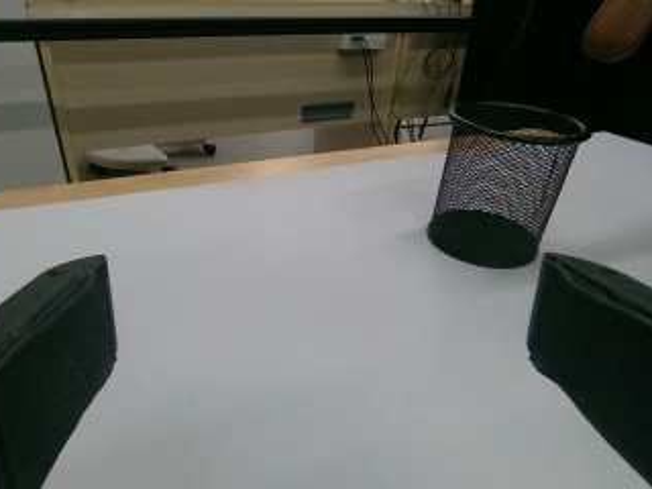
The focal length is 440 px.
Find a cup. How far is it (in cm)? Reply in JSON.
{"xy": [514, 141], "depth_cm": 27.6}
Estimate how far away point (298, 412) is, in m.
0.208
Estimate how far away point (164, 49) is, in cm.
130.4
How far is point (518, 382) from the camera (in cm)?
22.6
